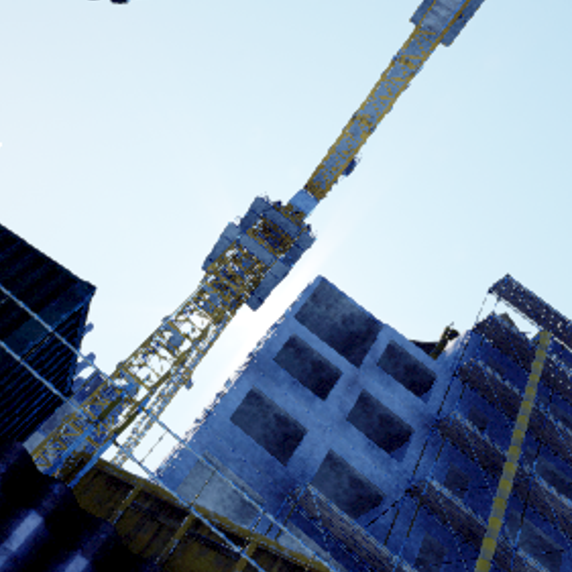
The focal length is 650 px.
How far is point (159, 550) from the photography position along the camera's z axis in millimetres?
7243

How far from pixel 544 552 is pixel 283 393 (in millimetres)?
12714

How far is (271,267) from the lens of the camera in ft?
160

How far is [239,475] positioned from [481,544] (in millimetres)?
9128

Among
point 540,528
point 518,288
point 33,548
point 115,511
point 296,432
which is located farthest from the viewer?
point 518,288

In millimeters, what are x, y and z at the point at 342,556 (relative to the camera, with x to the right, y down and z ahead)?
(1895, 10012, 24738)

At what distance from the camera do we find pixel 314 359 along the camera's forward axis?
31.6 meters

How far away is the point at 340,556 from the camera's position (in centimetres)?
2469

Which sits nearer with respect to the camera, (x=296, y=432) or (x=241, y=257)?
(x=296, y=432)

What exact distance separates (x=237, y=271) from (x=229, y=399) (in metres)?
21.8

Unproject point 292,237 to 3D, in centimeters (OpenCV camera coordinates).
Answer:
(9, -381, 5214)

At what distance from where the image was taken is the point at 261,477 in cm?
2502

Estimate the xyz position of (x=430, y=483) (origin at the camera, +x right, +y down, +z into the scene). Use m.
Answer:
(5.41, 7.79, 26.99)

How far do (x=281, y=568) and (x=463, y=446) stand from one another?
2508 centimetres

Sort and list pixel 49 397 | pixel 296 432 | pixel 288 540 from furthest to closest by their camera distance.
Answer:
1. pixel 296 432
2. pixel 288 540
3. pixel 49 397

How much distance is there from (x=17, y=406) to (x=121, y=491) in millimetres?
1723

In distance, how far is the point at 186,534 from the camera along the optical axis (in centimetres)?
738

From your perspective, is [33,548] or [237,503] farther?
[237,503]

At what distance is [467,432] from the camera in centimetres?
3020

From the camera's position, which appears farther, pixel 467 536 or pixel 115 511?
pixel 467 536

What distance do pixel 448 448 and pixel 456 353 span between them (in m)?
6.28

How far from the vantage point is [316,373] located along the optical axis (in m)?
32.0

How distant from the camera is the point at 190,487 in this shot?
27.2m
